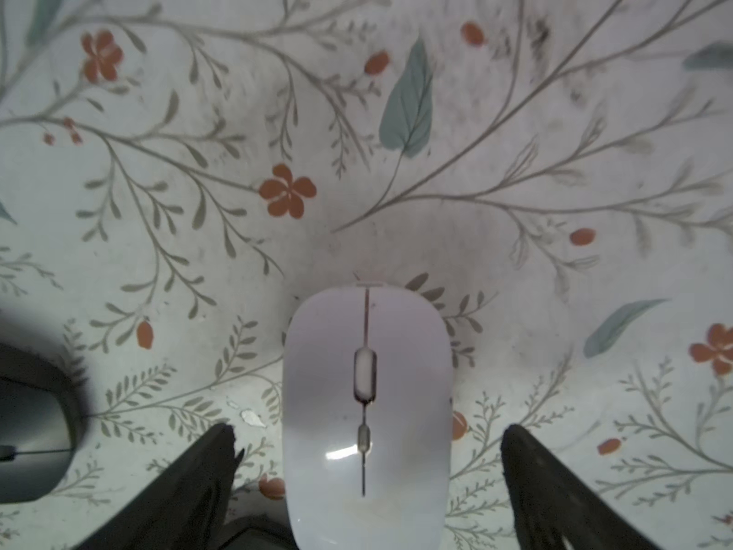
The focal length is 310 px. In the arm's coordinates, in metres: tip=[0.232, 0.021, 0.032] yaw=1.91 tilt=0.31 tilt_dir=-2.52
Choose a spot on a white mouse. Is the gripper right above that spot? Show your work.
White mouse: at (367, 381)
Going straight down, the gripper lands at: (370, 446)
Error right in the image ≈ -0.002 m
Error up in the image ≈ 0.019 m
Image right, in the arm's axes = (cos(yaw), sin(yaw)) = (cos(1.91), sin(1.91)) = (-0.333, 0.943)
Image up, in the arm's axes = (-sin(yaw), cos(yaw)) = (-0.943, -0.333)
Move = error right × image right + error up × image up = -0.002 × (-0.333, 0.943) + 0.019 × (-0.943, -0.333) = (-0.017, -0.008) m
Target = tip + move = (0.232, 0.021) + (-0.017, -0.008) = (0.215, 0.013) m
Distance to move = √((-0.017)² + (-0.008)²) = 0.019 m
Lined up (within 0.02 m)? 0.019 < 0.02, so yes
